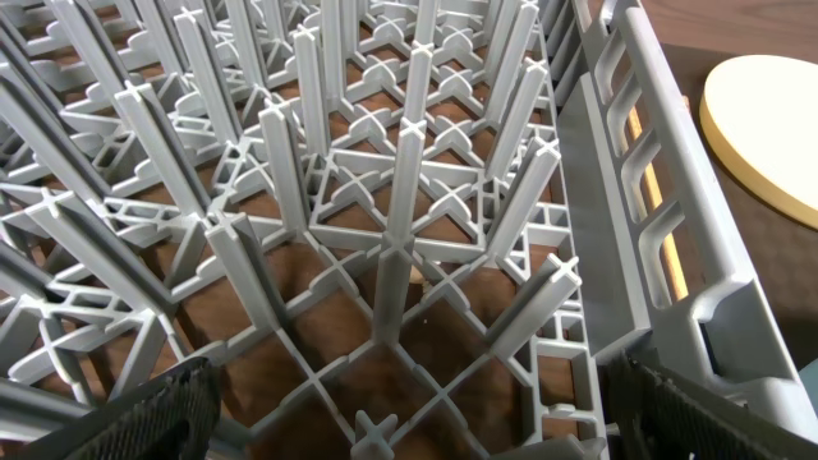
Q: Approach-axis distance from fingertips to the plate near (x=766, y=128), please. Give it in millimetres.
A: 234 mm
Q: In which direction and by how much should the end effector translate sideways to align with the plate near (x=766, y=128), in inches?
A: Right: 10.2 in
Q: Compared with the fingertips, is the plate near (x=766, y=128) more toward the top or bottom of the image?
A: Top
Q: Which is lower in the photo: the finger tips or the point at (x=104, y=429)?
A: The point at (x=104, y=429)
